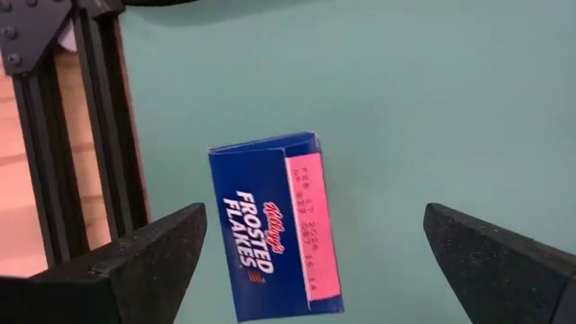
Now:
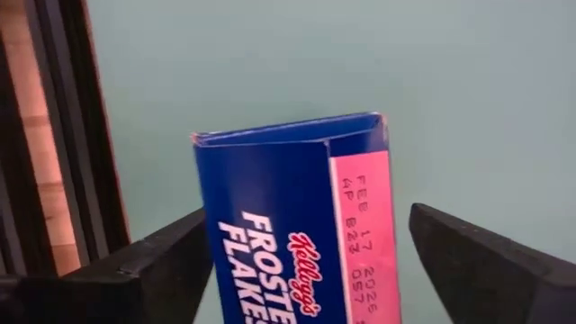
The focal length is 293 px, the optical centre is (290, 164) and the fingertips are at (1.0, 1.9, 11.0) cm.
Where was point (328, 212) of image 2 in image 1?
[286, 189]
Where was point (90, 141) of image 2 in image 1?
[124, 160]
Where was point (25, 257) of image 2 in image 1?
[70, 257]
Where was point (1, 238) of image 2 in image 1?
[52, 241]
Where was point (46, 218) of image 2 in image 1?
[86, 225]
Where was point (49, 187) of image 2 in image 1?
[90, 199]
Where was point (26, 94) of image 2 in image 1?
[75, 128]
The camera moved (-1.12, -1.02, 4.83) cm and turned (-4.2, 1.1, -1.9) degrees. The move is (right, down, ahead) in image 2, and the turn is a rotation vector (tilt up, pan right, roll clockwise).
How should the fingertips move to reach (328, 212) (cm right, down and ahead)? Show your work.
Same point in image 1: (286, 189)
Lens distortion: small
With the camera's turn undone = (286, 189) rotated by (4.2, -1.1, 1.9) degrees = (280, 167)
Disparity in x = 280 − 328 = -48 px
Pixels from centre = 280 − 290 = -10 px
Depth = (focal length × move right − pixels from centre × move ahead) ÷ disparity = (293 × (-1.12) − (-10) × 4.83) ÷ (-48) = (-328.16 − (-48.3)) ÷ (-48) = -279.86 ÷ (-48) = 5.8 cm
Right of the camera = (x − centre x) × depth ÷ focal length = (328 − 290) × 5.8 ÷ 293 = 0.8 cm
Down from the camera = (y − centre y) × depth ÷ focal length = (212 − 164) × 5.8 ÷ 293 = 1.0 cm
Offset = (right, down, depth) − fingertips = (0.8, 1.0, 5.8) − (1.0, 1.9, 11.0) = (-0.2, -0.9, -5.2) cm
Would the fingertips close on that exact spot? no
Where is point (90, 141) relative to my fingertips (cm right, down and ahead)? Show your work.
Same point in image 1: (124, 160)
Lens distortion: small
With the camera's turn undone = (124, 160) rotated by (4.2, -1.1, 1.9) degrees = (116, 133)
Disparity in x = 116 − 90 = 26 px
Pixels from centre = 116 − 290 = -174 px
Depth = (focal length × move right − pixels from centre × move ahead) ÷ disparity = (293 × (-1.12) − (-174) × 4.83) ÷ 26 = (-328.16 − (-840.42)) ÷ 26 = 512.26 ÷ 26 = 19.7 cm
Right of the camera ≈ -13.7 cm
Down from the camera ≈ -1.6 cm
Offset = (right, down, depth) − fingertips = (-13.7, -1.6, 19.7) − (1.0, 1.9, 11.0) = (-14.7, -3.5, 8.7) cm
Would the fingertips close on that exact spot? no
